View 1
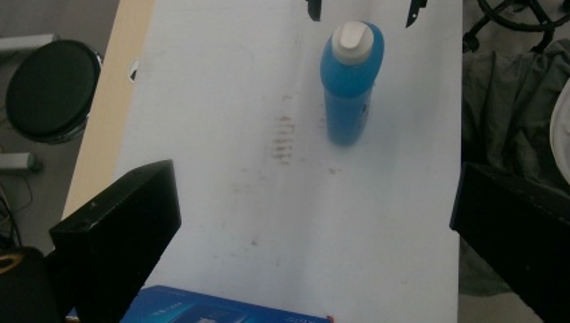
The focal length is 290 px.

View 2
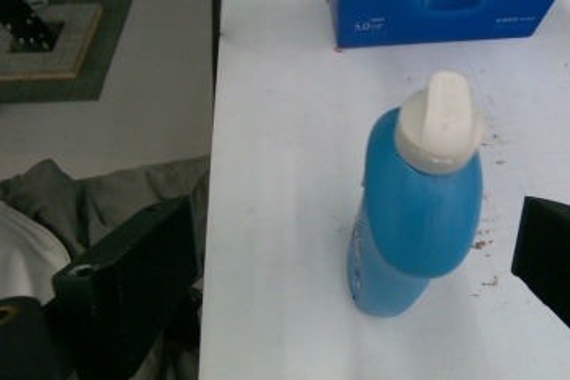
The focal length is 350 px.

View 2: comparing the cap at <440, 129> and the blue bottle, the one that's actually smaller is the cap.
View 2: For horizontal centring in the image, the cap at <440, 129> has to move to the left.
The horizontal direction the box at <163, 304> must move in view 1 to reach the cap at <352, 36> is right.
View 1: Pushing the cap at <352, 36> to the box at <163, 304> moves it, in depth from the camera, farther
